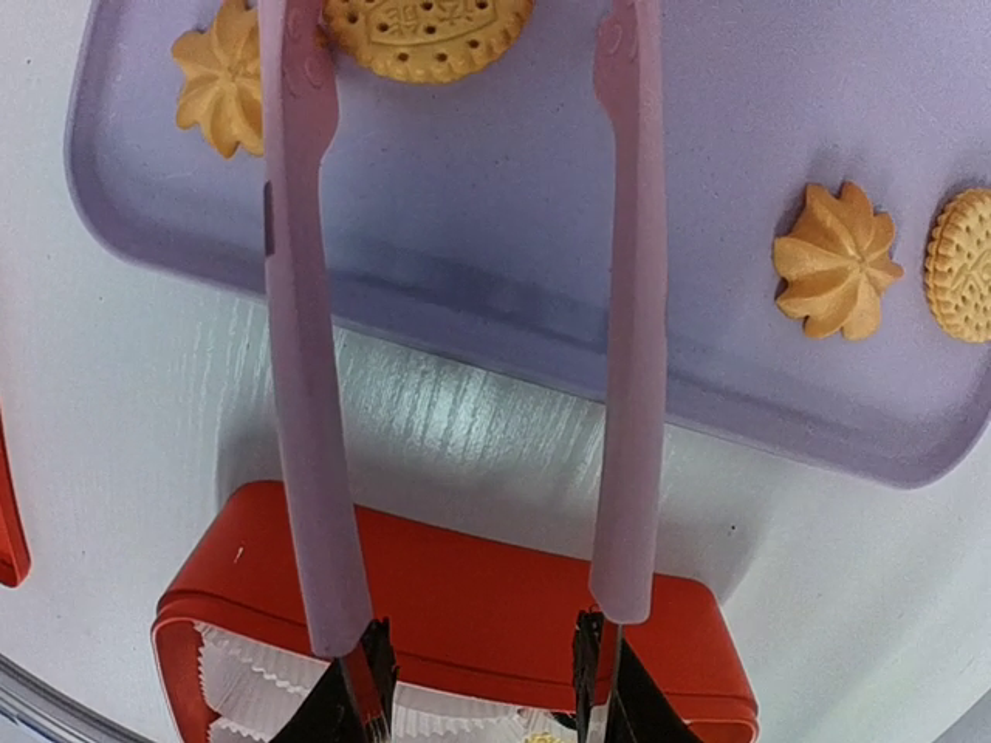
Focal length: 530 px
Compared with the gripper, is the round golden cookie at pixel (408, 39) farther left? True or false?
true
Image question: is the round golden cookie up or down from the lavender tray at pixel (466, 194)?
up
